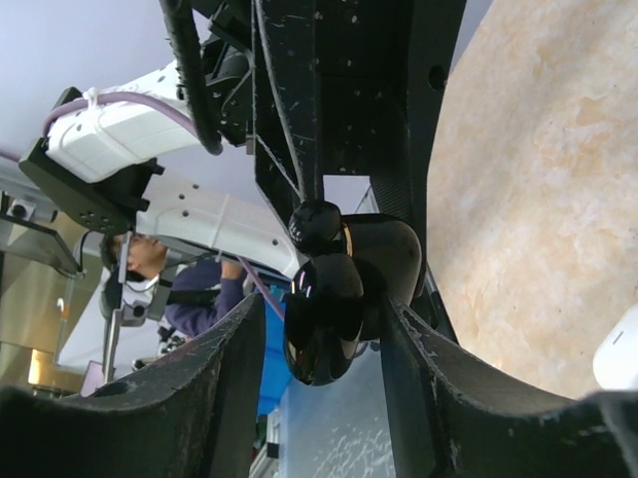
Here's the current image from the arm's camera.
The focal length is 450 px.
**Looking at this photo, would you say the spot at <570, 217> is nearer to the camera than the spot at <494, 50>?**
yes

**Need depth of the spot at <345, 22> from the camera. Tell me briefly.**
Depth: 17.0cm.

**What distance is the spot at <67, 22> from the camera at? Tell me briefly.**
About 67.3cm.

